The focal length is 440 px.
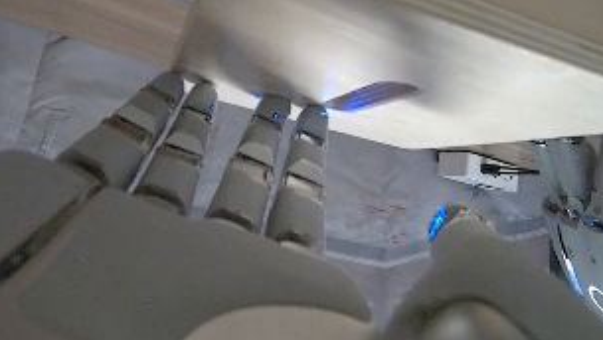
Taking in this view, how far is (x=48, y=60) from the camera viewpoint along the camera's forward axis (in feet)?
1.823

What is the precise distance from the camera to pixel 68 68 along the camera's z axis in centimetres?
56.7

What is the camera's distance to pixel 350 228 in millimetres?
813

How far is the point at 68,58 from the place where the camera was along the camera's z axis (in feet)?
1.816

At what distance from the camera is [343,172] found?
79.5 centimetres

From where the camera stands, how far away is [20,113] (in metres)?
0.547

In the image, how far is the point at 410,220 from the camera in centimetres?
87.4

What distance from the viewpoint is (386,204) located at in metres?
0.847

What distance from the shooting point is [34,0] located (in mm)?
392
